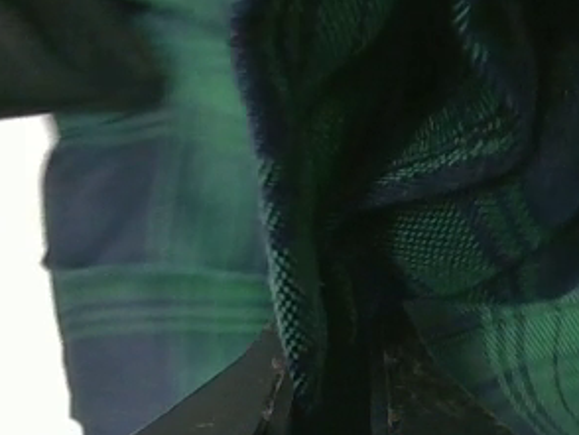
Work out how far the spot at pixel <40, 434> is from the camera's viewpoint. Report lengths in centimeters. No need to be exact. 34
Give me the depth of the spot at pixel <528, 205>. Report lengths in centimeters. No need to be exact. 13
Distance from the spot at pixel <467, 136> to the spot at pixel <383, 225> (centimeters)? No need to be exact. 2
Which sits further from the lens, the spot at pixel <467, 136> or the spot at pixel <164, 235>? spot at pixel <164, 235>
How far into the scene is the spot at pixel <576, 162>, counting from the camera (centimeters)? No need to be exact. 12
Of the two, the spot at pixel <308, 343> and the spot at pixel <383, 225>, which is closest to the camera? spot at pixel <308, 343>
